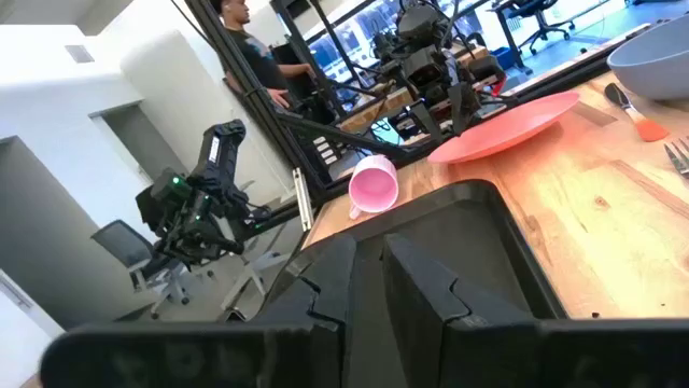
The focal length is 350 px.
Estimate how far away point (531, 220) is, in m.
0.39
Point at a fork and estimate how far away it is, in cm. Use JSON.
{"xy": [680, 165], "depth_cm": 33.4}
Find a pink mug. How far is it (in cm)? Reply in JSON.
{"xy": [374, 189], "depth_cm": 63.6}
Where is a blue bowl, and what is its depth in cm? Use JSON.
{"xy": [642, 74], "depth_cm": 41.6}
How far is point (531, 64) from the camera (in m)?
4.20
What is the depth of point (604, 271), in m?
0.28
